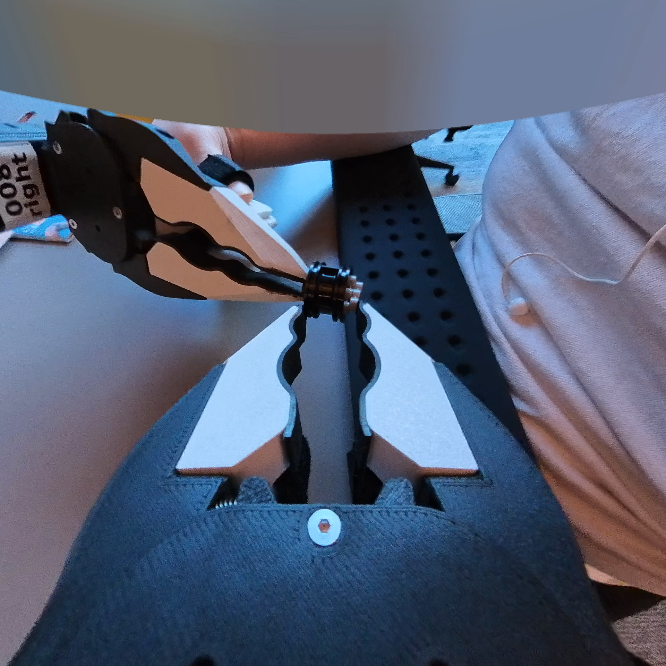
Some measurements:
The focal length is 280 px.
Depth estimate for the point at (648, 620), please. Report lengths in centimetres. Answer in JSON.
Answer: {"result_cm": 65.1}
Which is at a greater distance from the camera, the point at (663, 512) or the point at (378, 323)? Answer in JSON.
Answer: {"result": "point at (663, 512)"}
Estimate the real-world distance between the point at (77, 427) and the point at (464, 437). Report lengths in centimetres. Answer in JSON.
Answer: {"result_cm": 24.9}
depth check: the point at (566, 262) beyond the point at (77, 427)? Answer in JSON.
Answer: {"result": false}
Depth of the point at (464, 437) from the viewer in centimetres? Answer in JSON.
Answer: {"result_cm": 7.0}
More than 4 centimeters between the camera and the point at (165, 475)? Answer in JSON.
Answer: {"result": true}
Length of the straight line joining the point at (378, 323) and the point at (648, 620) in centimetres? Answer in JSON.
Answer: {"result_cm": 111.9}
